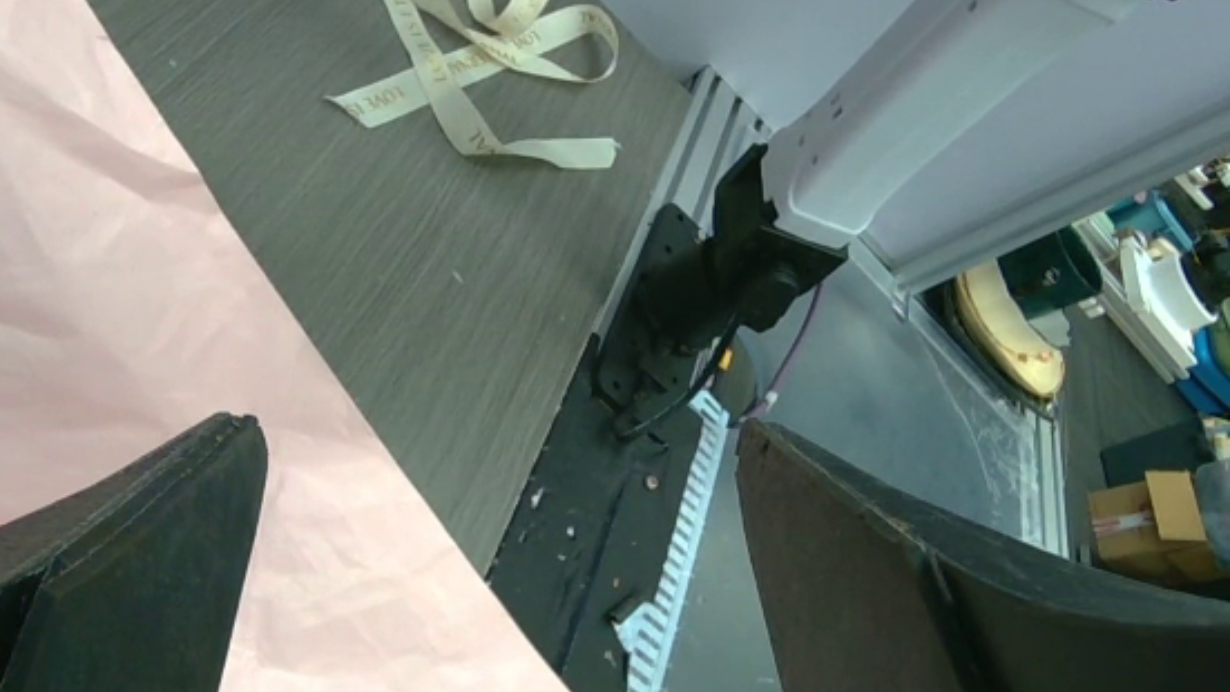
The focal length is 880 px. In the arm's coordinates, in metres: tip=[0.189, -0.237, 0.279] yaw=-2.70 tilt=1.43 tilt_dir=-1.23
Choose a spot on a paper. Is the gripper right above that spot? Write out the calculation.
Paper: pixel (32, 291)
Spot straight below the gripper: (116, 654)
Error right in the picture ≈ -0.067 m
Error up in the picture ≈ 0.092 m
Picture right, in the arm's axes = (cos(yaw), sin(yaw)) = (cos(-2.70), sin(-2.70)) = (-0.904, -0.427)
Picture up, in the arm's axes = (-sin(yaw), cos(yaw)) = (0.427, -0.904)
Move = error right × picture right + error up × picture up = -0.067 × (-0.904, -0.427) + 0.092 × (0.427, -0.904) = (0.100, -0.055) m
Goal = tip + move = (0.189, -0.237) + (0.100, -0.055) = (0.289, -0.292) m
Length of the move = √(0.100² + (-0.055)²) = 0.114 m
Lined up (within 0.02 m)? 0.114 ≥ 0.02, so no
